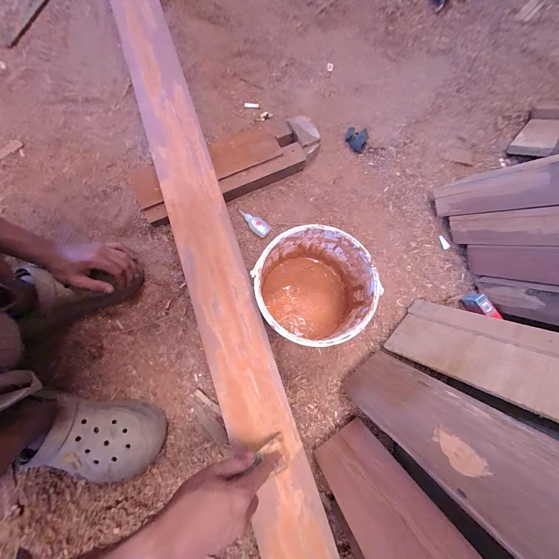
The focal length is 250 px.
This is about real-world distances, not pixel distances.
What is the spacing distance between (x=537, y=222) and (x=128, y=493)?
84.6cm

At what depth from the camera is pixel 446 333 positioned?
1.517 ft

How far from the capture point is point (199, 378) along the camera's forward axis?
49.2 centimetres

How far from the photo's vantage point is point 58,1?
0.718 meters

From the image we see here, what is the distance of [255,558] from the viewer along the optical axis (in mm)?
416

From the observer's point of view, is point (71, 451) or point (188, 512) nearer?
point (188, 512)

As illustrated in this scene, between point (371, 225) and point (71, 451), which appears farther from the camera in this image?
point (371, 225)

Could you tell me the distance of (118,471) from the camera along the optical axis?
0.392 meters

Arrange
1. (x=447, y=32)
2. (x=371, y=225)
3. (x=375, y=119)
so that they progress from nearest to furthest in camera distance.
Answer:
(x=371, y=225) → (x=375, y=119) → (x=447, y=32)

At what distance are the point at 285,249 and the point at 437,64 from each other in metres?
0.809

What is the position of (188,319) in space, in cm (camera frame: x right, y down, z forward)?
(-19.0, 8.3, 51.7)

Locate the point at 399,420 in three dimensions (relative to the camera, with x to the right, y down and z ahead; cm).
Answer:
(17.3, 20.3, 35.8)

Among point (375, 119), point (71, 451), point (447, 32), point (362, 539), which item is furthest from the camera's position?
point (447, 32)

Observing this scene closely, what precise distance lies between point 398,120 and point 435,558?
0.862 metres

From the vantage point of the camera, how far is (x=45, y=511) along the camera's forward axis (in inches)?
16.01

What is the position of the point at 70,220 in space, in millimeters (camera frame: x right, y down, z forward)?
(-472, -134, 561)

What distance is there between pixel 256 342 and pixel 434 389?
0.274 meters

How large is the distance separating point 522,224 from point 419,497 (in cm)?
47.6

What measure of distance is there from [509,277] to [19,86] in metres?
1.277

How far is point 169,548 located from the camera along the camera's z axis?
237mm

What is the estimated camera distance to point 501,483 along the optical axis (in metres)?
0.245

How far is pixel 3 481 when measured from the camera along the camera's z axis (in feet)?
1.406

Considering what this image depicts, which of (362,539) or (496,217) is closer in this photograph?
(362,539)
